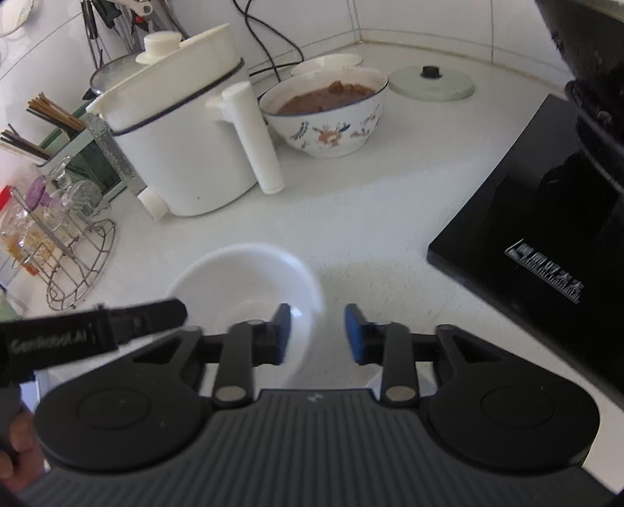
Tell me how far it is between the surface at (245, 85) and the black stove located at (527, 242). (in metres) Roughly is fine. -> 0.26 metres.
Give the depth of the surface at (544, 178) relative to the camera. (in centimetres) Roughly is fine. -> 22 centimetres.
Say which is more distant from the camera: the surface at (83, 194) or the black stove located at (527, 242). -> The surface at (83, 194).
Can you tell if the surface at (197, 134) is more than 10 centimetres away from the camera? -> Yes.
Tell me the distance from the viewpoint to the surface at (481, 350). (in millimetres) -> 70 millimetres.
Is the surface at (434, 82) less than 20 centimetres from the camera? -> No.
